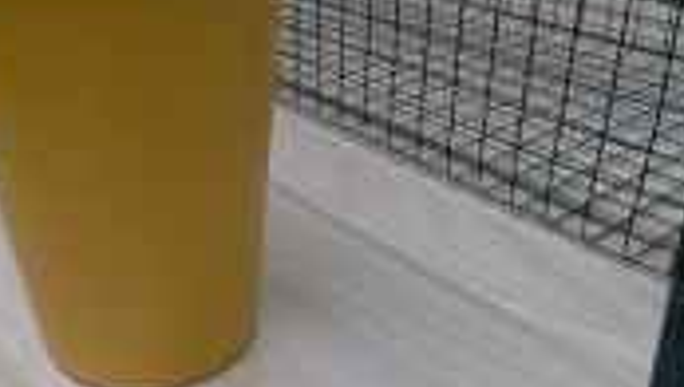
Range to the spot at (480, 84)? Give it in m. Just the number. 0.384
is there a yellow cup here yes
